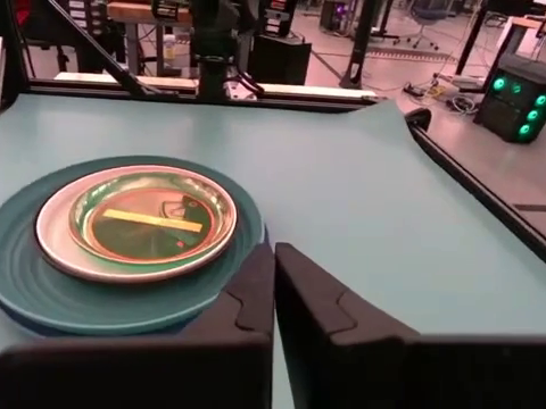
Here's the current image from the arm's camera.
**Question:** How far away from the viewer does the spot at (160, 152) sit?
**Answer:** 528 millimetres.

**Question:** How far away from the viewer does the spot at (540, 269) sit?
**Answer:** 427 millimetres.

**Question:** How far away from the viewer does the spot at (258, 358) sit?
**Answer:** 34 millimetres.

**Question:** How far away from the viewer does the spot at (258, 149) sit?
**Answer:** 575 millimetres.

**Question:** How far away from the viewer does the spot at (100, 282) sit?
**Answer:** 271 millimetres.

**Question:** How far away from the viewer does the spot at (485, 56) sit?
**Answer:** 4576 millimetres.

